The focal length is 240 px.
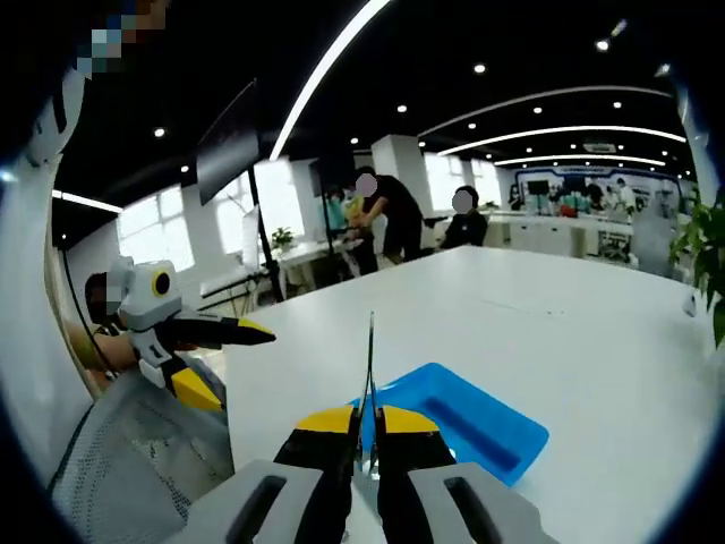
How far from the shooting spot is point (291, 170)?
12.791ft

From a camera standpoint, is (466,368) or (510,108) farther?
(510,108)

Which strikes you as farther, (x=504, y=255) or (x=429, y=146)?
(x=429, y=146)

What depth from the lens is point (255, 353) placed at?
0.471 metres

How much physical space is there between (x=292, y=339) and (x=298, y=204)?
13.503ft

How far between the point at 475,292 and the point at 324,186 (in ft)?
5.390

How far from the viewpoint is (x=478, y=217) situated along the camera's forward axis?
5.856 feet

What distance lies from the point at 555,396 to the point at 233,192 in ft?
14.880

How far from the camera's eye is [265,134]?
2913 millimetres

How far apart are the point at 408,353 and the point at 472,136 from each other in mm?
5223

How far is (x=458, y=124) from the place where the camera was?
336.5 cm

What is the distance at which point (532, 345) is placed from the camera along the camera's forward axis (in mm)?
321

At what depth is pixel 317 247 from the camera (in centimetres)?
241.7

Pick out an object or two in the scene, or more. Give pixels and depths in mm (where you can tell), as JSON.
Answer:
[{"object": "container", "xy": [476, 426], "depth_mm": 206}, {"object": "tweezers", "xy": [369, 381]}]

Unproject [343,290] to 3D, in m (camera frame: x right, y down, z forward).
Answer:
(-0.072, 0.001, 0.794)

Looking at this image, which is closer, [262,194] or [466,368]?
[466,368]

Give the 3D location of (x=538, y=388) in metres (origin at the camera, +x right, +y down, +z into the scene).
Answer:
(0.227, 0.128, 0.234)

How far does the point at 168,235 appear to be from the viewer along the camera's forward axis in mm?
3047
